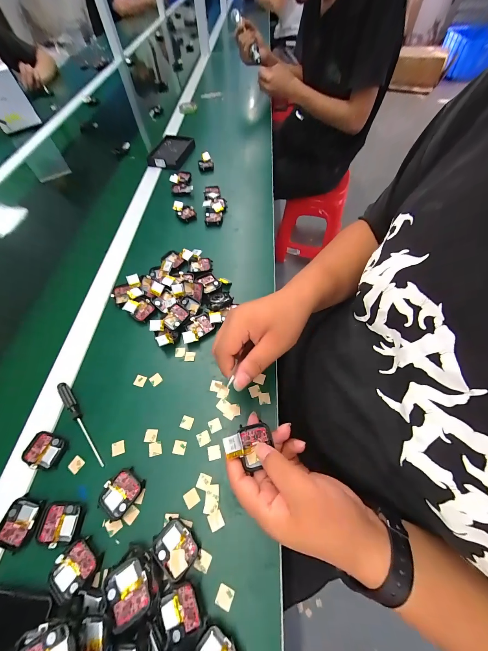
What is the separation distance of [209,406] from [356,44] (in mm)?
1035

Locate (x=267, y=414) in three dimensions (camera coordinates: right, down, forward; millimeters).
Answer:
(32, 120, 328)

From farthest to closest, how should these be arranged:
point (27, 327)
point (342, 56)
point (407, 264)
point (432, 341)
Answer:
point (27, 327)
point (342, 56)
point (407, 264)
point (432, 341)

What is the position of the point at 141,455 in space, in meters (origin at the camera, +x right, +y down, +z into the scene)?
(-0.129, 0.163, 0.306)

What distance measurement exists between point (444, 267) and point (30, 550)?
48.3cm

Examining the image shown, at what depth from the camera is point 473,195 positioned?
0.191 m

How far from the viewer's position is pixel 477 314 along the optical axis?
0.179 meters

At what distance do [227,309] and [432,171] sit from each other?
0.973 ft

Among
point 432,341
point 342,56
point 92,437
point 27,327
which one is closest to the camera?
point 432,341

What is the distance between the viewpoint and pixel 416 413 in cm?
21.5

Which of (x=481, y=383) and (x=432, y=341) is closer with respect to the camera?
(x=481, y=383)

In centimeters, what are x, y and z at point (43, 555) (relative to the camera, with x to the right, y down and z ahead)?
(-20.8, 23.9, 25.1)

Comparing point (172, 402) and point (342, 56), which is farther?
point (342, 56)

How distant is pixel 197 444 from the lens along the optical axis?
311 mm

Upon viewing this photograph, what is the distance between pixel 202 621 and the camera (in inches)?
8.99

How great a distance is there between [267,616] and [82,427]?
0.290m

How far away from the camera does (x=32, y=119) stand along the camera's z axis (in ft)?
2.720

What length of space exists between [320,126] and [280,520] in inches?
48.97

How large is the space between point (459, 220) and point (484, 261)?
0.139 ft

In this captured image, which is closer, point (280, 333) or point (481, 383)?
point (481, 383)

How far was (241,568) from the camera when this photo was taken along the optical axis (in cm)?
25.3

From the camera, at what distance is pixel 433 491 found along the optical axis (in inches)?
7.90

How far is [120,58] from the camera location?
1212 mm
